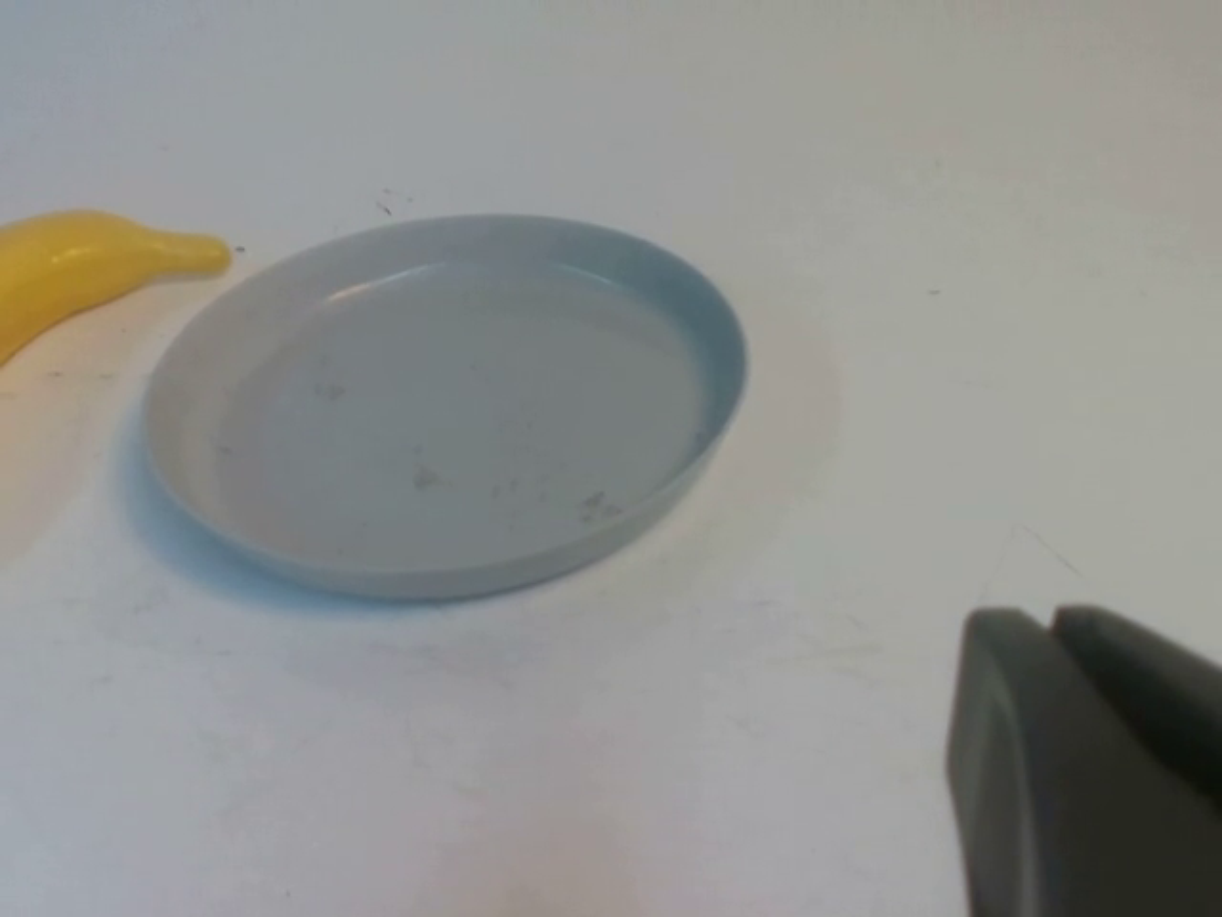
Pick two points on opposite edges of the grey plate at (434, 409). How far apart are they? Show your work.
True size ≈ 17.9 cm
Opposite edges: (149, 450), (745, 365)
Size in pixels = √((745 - 149)² + (450 - 365)²) = 602 px
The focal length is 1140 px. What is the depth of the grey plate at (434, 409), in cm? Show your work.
Distance = focal length × true size / size in pixels = 1140 × 17.9 / 602 = 33.9 cm
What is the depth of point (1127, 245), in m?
0.43
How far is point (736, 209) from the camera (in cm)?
45.9
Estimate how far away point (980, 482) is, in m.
0.34
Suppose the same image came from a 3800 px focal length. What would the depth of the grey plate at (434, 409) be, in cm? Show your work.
Distance = focal length × true size / size in pixels = 3800 × 17.9 / 602 = 113.0 cm
